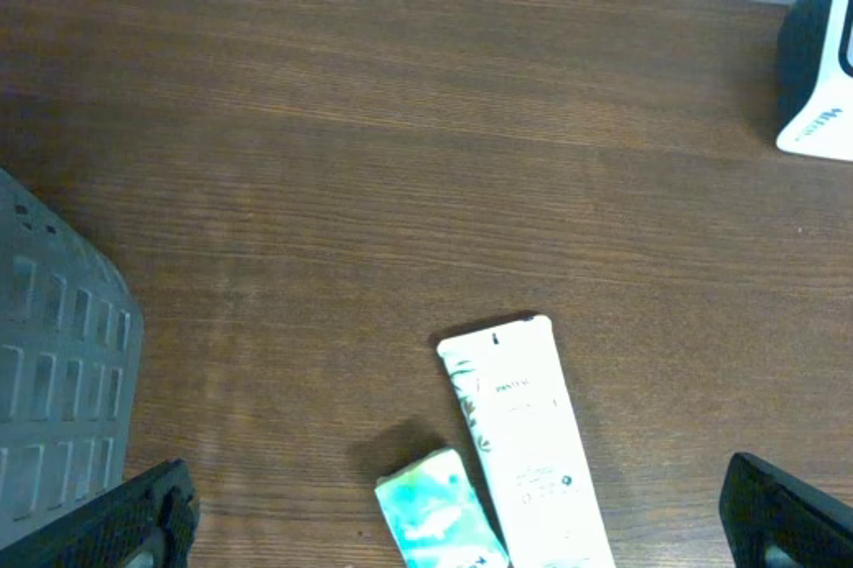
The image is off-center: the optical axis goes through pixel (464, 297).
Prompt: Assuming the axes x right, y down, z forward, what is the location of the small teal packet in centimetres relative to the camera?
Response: (-0.9, 13.9, 30.2)

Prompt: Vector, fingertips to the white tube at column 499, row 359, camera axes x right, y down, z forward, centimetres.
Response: (2.3, 0.5, 24.0)

